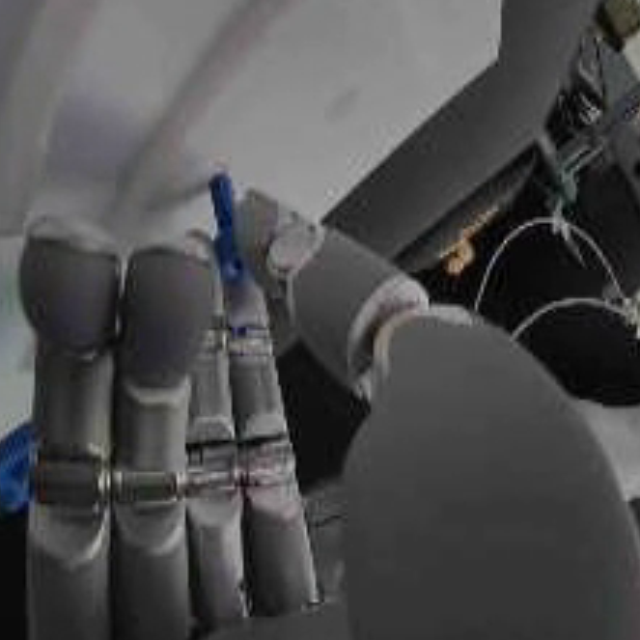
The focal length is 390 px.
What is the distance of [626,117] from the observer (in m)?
0.812

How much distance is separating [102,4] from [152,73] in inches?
0.95

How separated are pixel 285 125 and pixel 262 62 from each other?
34 mm

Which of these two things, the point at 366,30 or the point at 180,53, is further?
the point at 366,30

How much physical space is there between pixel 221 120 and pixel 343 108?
6.0 cm

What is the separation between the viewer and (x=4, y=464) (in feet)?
0.546

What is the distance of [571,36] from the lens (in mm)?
237

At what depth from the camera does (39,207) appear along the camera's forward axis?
0.088 m

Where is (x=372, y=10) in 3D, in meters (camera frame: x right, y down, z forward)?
(0.016, -0.078, 0.110)

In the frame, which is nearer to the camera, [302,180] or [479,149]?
[302,180]

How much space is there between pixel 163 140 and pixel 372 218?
277 millimetres

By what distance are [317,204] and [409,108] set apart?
2.65 inches

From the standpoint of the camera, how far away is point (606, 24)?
2.624 feet

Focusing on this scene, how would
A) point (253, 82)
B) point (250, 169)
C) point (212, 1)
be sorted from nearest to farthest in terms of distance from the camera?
point (212, 1), point (253, 82), point (250, 169)

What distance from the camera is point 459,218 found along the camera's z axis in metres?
1.309

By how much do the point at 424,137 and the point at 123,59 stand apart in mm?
219

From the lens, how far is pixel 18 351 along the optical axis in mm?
127

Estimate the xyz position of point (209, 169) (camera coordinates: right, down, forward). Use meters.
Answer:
(-0.036, -0.040, 0.123)

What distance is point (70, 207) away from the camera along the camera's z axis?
9.8cm

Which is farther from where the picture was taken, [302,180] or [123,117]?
[302,180]

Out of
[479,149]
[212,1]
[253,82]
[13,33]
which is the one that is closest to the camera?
[13,33]

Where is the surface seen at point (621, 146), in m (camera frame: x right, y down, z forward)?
(0.840, -0.418, 0.883)

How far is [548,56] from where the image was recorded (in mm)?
252
